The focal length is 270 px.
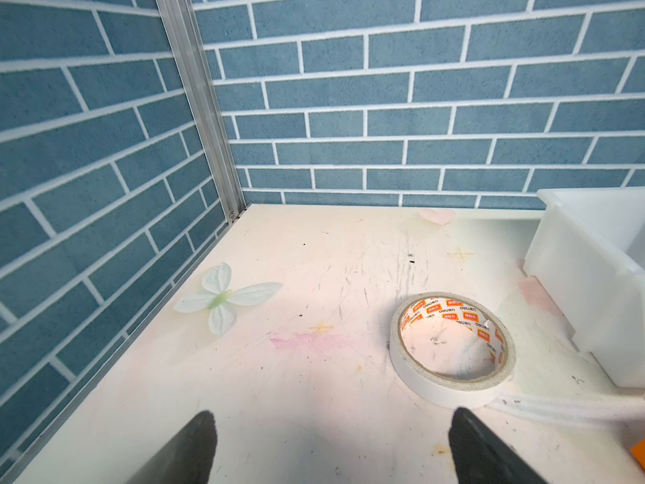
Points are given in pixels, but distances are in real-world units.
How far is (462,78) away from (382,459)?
1.328ft

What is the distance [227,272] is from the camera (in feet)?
1.128

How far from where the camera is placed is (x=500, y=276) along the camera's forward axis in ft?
0.969

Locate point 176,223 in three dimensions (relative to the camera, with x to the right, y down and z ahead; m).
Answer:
(-0.220, -0.025, 0.422)

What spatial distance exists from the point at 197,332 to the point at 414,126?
0.371 m

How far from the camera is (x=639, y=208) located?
0.270m

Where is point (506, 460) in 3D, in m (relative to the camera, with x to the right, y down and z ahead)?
(0.046, 0.051, 0.062)

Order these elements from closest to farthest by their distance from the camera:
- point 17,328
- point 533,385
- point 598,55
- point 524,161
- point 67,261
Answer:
point 533,385, point 17,328, point 67,261, point 598,55, point 524,161

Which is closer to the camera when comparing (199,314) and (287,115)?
(199,314)

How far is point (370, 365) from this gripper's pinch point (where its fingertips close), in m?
0.145

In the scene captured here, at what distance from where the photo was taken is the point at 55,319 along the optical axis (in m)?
0.270

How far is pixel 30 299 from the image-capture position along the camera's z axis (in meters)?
0.253

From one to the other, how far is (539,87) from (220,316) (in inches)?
18.21

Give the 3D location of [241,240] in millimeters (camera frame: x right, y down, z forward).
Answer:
(-120, 0, 409)

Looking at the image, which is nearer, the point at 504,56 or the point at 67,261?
the point at 67,261

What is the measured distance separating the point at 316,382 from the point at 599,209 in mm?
332

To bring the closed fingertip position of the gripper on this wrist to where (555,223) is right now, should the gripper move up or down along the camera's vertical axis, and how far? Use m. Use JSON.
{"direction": "up", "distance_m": 0.072}

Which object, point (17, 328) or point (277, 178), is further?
point (277, 178)

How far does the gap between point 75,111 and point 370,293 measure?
0.350 metres

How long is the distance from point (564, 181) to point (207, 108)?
1.799ft

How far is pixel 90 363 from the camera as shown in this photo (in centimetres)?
29.9

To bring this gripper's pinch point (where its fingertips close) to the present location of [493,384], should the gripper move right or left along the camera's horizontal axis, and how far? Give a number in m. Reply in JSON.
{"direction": "right", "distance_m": 0.115}

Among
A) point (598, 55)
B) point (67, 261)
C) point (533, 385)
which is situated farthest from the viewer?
point (598, 55)

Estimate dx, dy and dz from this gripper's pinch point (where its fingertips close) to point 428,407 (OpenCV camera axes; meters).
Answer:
(0.076, 0.060, 0.101)

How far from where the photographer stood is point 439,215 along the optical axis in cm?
42.6

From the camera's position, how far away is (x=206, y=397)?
0.215 meters

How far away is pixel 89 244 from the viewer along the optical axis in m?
0.303
